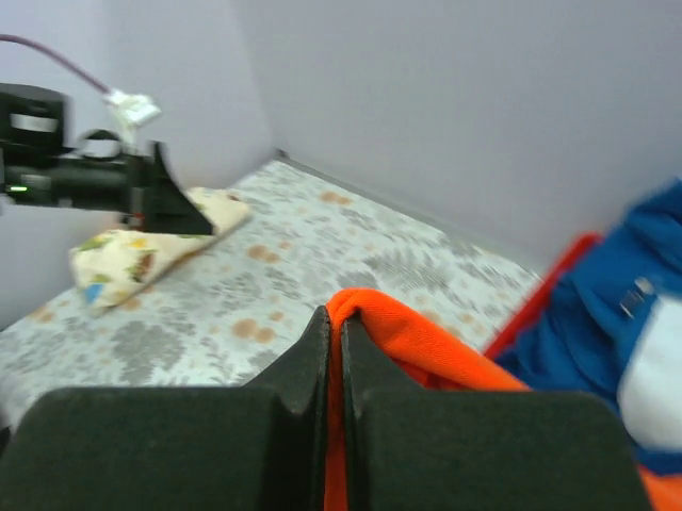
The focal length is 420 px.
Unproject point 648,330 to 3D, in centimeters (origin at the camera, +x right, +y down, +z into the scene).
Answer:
(31.6, 7.2, 42.6)

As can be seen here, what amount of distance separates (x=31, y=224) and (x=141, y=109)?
464 mm

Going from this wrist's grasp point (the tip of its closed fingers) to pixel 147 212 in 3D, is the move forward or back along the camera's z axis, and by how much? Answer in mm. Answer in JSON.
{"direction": "forward", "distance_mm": 306}

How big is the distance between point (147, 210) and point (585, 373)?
20.50 inches

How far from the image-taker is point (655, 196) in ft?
1.485

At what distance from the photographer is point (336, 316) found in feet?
0.427

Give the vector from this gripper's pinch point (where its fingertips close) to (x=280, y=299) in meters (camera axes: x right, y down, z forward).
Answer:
(-0.101, 0.047, 0.557)

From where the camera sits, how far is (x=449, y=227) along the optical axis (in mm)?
763

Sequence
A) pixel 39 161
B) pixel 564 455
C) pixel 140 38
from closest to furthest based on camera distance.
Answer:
1. pixel 564 455
2. pixel 39 161
3. pixel 140 38

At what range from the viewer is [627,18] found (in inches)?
16.68

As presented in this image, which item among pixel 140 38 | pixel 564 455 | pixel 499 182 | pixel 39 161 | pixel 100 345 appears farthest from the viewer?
pixel 140 38

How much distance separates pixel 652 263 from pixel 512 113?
0.258 m

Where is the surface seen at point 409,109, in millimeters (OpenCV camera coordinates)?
(114, -252, 696)

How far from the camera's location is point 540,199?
61.3cm

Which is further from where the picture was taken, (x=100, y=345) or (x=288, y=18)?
(x=288, y=18)

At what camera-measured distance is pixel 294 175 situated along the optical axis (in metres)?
0.985

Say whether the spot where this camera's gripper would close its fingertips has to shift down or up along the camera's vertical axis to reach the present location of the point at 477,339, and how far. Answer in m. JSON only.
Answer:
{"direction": "down", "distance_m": 0.092}

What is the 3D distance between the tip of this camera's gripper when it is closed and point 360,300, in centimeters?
2.0

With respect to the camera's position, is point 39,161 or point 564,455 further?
point 39,161

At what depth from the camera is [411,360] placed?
0.429 feet

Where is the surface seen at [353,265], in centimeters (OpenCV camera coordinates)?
(2.1, 0.9, 73.4)

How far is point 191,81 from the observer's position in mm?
873

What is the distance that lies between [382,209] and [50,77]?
0.628 meters

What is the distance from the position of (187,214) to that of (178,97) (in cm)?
50.5

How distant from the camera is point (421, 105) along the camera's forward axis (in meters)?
0.675

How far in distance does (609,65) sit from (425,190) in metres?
0.358

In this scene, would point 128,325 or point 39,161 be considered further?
point 128,325
